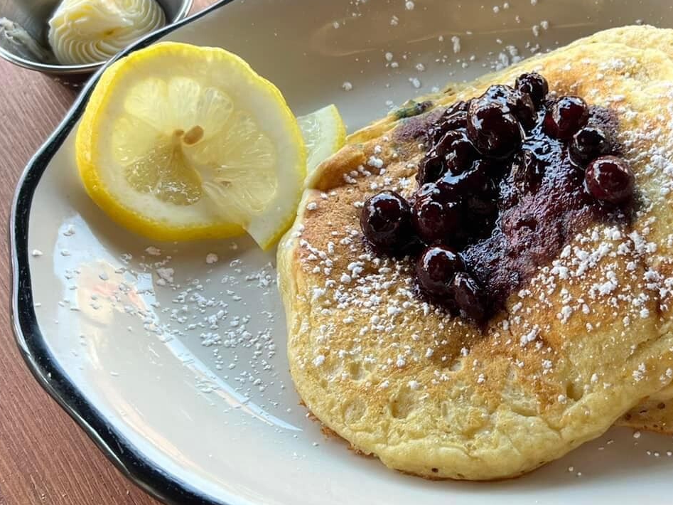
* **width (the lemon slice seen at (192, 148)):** 6.7 centimeters
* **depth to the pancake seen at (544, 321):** 32.1 centimeters
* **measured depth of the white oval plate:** 31.1 centimeters
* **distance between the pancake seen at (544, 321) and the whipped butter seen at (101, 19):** 19.6 centimeters
